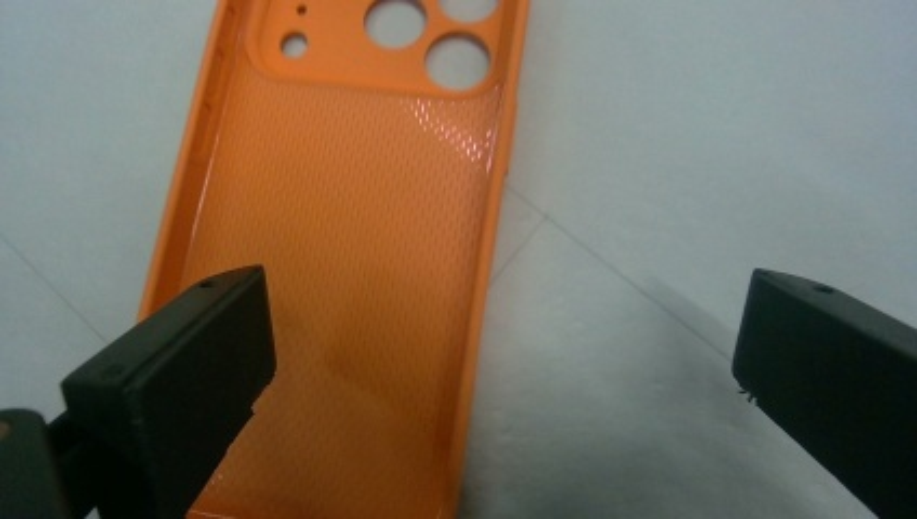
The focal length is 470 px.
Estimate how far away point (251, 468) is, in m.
0.106
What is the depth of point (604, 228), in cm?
11.3
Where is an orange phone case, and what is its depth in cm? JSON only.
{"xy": [342, 167], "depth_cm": 11.8}
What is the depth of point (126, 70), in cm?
12.7
